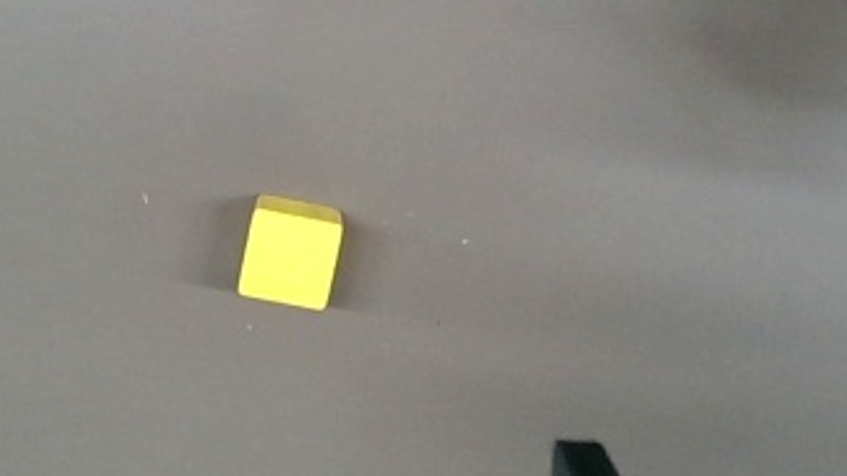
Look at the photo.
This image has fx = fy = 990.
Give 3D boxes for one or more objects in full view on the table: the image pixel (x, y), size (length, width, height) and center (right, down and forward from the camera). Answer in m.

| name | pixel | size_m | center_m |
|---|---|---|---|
| yellow cube | [291, 250] | [0.054, 0.050, 0.050] | [-0.075, 0.005, 0.564] |

